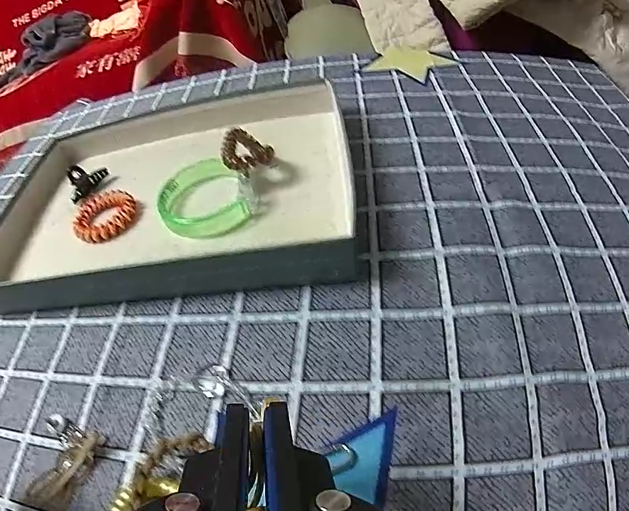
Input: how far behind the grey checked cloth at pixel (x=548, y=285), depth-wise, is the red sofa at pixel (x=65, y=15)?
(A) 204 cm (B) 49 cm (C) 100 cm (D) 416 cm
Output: C
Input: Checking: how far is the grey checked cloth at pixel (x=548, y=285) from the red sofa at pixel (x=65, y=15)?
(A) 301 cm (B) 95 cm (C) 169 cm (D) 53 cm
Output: C
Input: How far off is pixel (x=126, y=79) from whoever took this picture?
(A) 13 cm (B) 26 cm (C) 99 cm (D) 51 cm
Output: C
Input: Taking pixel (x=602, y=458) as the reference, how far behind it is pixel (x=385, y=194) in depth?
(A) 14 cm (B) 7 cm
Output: A
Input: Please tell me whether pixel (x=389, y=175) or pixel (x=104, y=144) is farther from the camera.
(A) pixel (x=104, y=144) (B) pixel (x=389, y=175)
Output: A
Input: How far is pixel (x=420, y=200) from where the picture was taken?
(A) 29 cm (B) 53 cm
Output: A
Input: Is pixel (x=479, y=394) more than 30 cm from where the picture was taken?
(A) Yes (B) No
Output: B
